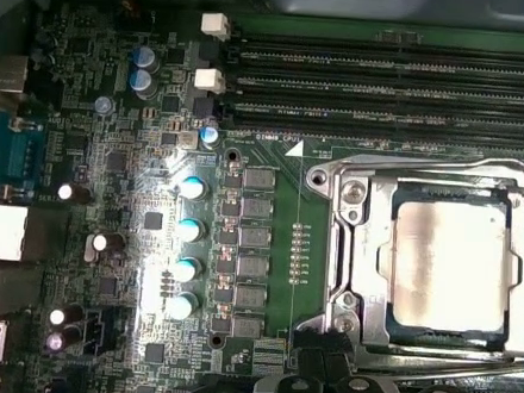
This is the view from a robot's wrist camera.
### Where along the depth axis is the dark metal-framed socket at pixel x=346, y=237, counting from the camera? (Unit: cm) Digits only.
16.9

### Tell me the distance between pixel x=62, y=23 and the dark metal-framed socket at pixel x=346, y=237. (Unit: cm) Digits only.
13.9

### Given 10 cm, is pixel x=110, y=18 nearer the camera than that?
No

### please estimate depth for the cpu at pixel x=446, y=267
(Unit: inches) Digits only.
6.4

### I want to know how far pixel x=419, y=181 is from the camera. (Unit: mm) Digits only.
169

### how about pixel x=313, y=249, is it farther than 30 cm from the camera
No

